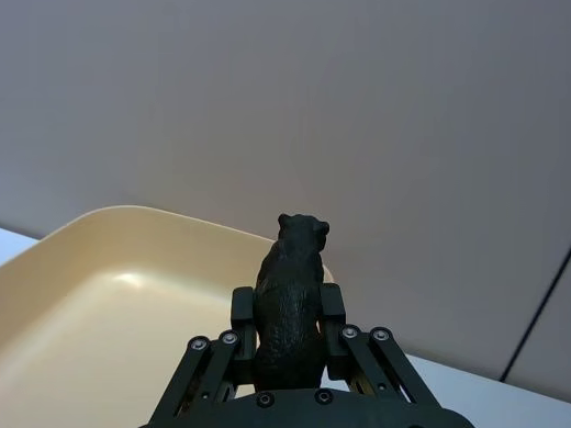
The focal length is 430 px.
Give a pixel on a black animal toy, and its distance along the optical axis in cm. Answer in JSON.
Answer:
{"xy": [292, 279], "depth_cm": 16.1}

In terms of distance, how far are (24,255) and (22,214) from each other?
0.17 metres

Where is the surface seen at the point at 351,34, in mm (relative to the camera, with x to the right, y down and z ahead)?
(47, -126, 303)

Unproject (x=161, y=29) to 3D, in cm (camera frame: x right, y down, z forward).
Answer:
(-9.8, -14.6, 33.6)

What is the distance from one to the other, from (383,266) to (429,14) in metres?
0.21

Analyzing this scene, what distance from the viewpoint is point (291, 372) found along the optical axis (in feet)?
0.47

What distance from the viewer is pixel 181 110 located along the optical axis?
36.8cm

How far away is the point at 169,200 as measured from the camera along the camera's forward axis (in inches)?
16.50

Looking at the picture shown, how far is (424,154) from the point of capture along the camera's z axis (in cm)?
33.3

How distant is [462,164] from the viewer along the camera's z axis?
1.080ft

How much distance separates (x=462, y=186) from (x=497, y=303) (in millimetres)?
116

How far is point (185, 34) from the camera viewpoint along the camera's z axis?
334 millimetres

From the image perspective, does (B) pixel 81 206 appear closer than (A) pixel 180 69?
No

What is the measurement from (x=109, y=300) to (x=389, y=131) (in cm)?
30.2

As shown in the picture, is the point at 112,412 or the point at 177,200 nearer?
the point at 112,412

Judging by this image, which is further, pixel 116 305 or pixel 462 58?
pixel 116 305

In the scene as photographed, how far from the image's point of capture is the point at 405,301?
399 millimetres

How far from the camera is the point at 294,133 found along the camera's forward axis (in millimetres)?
352
